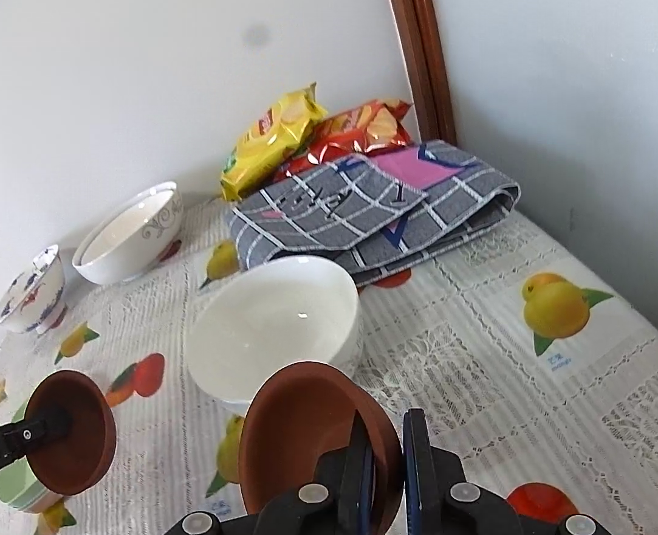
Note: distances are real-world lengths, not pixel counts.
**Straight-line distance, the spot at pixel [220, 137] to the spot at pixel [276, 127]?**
17.1 cm.

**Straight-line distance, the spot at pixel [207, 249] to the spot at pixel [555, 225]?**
46.8 cm.

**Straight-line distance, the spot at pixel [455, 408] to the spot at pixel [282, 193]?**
29.8 cm.

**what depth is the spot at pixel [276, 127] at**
47.4 cm.

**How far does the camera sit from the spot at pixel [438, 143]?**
43.0 cm.

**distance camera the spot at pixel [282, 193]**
41.6 cm.

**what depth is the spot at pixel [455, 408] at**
20.8 cm.

